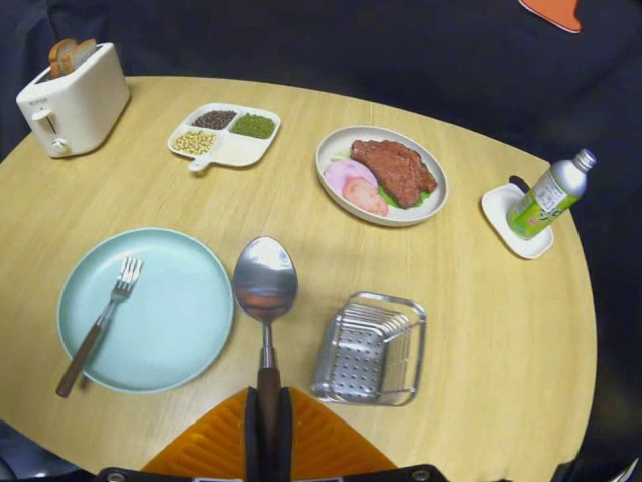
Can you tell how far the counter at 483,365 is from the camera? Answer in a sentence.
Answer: Looking through the camera, the counter at 483,365 is about 34.7 cm away.
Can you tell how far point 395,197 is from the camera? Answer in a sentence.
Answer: Looking through the camera, point 395,197 is about 45.2 cm away.
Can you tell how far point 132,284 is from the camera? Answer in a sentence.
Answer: Looking through the camera, point 132,284 is about 33.1 cm away.
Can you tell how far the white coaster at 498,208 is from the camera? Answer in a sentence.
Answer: Looking through the camera, the white coaster at 498,208 is about 48.3 cm away.
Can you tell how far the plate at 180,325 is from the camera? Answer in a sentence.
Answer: Looking through the camera, the plate at 180,325 is about 31.9 cm away.
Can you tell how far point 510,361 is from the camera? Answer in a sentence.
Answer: Looking through the camera, point 510,361 is about 35.3 cm away.
